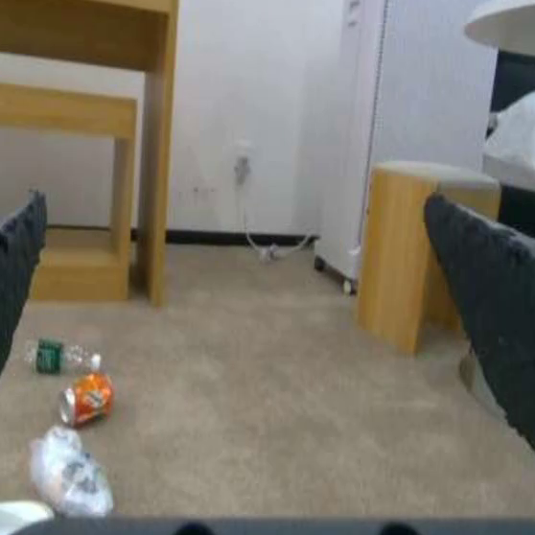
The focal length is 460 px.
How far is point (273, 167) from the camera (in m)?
2.23
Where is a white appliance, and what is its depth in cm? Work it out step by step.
Position in the image: (411, 90)
Endpoints: (338, 95), (487, 118)
Size in pixels = √((487 − 338)² + (118 − 95)²) = 151 px
Real size ≈ 58.0 cm
Distance = focal length × real size / size in pixels = 460 × 58.0 / 151 = 176.7 cm
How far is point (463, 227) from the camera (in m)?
0.11
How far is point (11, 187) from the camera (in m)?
1.89
